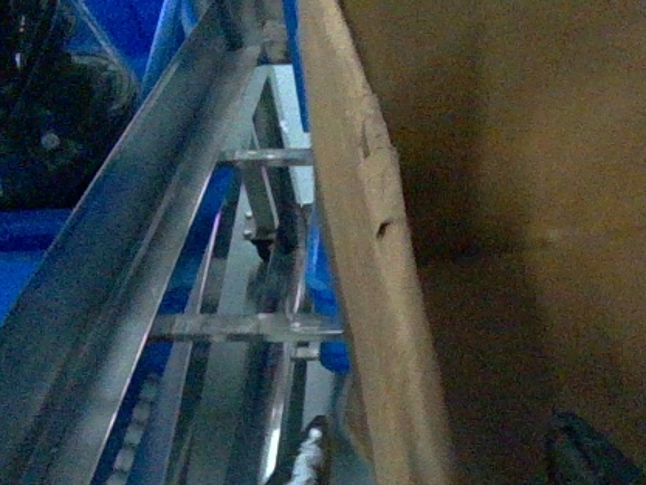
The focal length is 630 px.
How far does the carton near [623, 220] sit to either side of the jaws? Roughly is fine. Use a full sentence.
The lateral offset of the carton near [623, 220] from the gripper fingertips is 14 cm to the right.
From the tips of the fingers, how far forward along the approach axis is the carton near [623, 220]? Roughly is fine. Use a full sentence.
Only counting the approach direction, the carton near [623, 220] is forward of the fingertip plane by 28 cm.
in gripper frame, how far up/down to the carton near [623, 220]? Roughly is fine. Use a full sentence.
The up/down move of the end effector in its own frame that lines it up with the carton near [623, 220] is 8 cm down.
